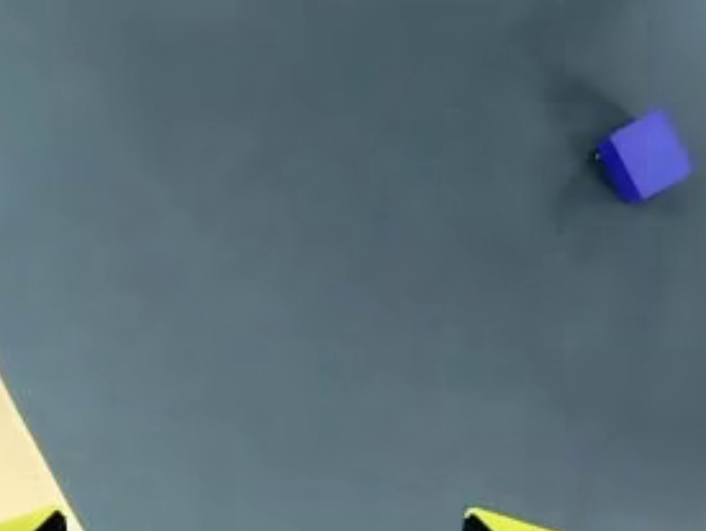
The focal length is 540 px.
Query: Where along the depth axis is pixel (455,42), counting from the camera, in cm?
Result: 24.6cm
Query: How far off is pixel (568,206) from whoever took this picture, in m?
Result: 0.239m
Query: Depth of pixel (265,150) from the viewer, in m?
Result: 0.269m
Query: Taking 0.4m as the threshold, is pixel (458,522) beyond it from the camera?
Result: no
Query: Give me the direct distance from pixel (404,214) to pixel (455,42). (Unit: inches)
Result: 3.5in
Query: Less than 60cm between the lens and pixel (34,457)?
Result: no
